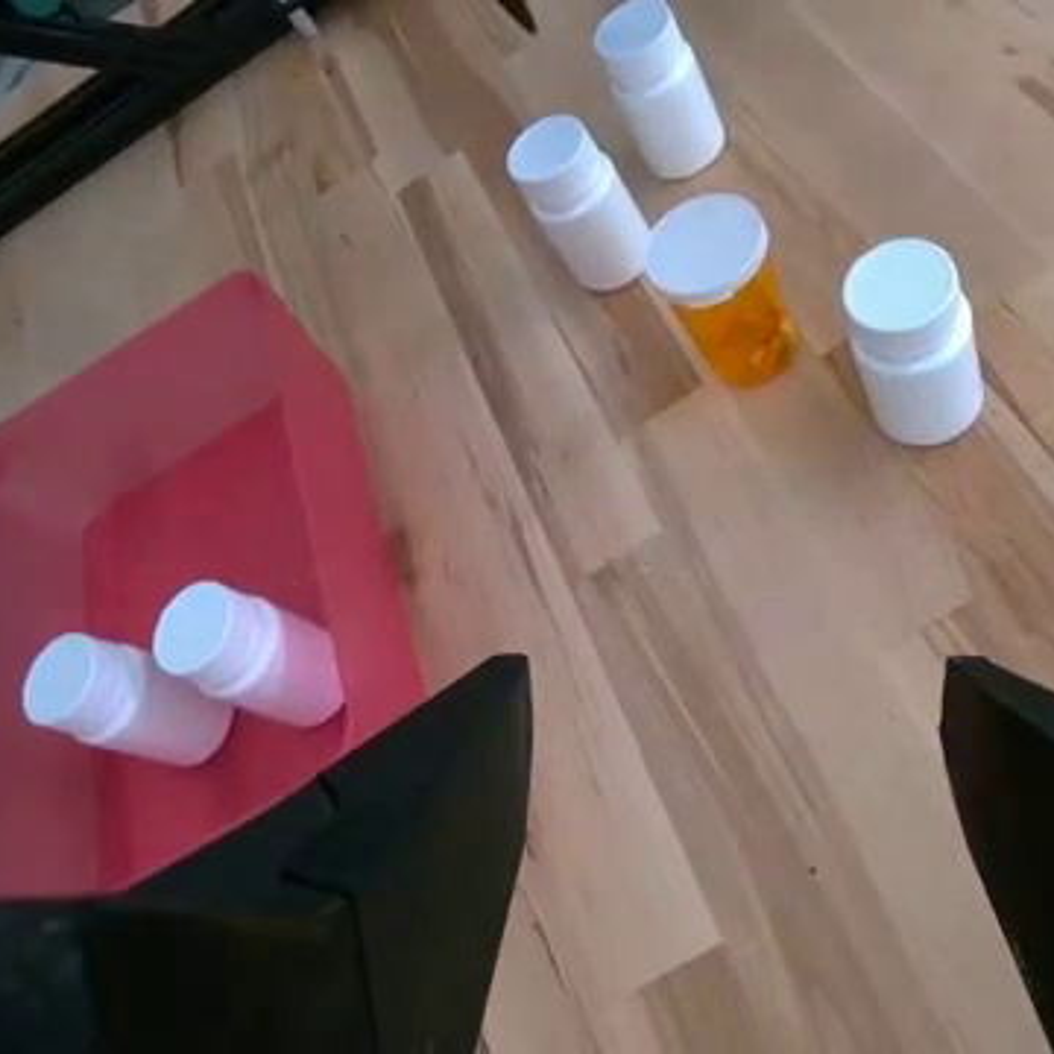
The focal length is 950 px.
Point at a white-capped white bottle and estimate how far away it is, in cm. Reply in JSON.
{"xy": [660, 86], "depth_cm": 40.4}
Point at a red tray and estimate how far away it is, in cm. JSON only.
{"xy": [171, 478], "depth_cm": 49.2}
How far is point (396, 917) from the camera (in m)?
0.066
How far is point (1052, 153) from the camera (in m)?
0.380
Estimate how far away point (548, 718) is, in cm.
35.6
